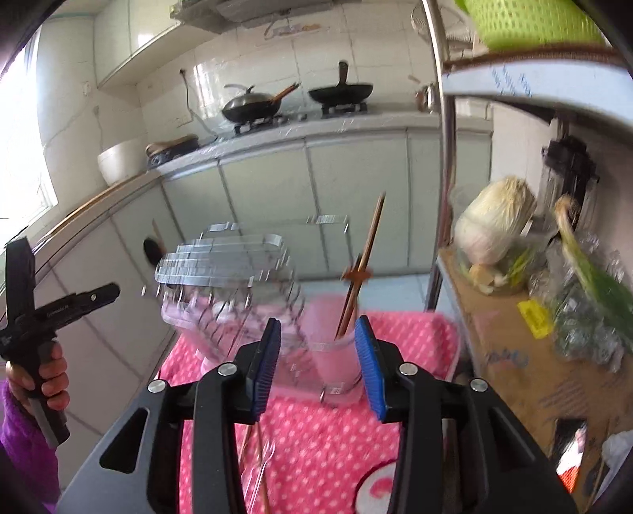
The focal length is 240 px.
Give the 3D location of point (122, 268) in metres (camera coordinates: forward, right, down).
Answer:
(0.787, -0.829, 0.032)

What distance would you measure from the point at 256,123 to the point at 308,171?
1.581 ft

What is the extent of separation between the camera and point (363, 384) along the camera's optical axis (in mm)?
296

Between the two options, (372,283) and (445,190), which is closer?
(445,190)

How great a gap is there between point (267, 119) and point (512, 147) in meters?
1.13

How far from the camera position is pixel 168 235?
1099 millimetres

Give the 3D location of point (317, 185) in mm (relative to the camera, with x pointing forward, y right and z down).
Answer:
(970, -2, -308)

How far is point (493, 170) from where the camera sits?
2.558 feet

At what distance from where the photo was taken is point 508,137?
1.961 ft

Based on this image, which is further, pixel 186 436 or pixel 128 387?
pixel 128 387

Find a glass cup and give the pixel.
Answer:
[336,364]

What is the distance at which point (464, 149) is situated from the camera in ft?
2.54

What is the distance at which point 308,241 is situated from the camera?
113.8cm

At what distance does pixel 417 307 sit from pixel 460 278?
26.39 inches

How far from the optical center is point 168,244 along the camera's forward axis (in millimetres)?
1101

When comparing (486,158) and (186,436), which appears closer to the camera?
(186,436)

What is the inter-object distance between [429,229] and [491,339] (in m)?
0.80

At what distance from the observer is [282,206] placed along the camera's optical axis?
1043 millimetres
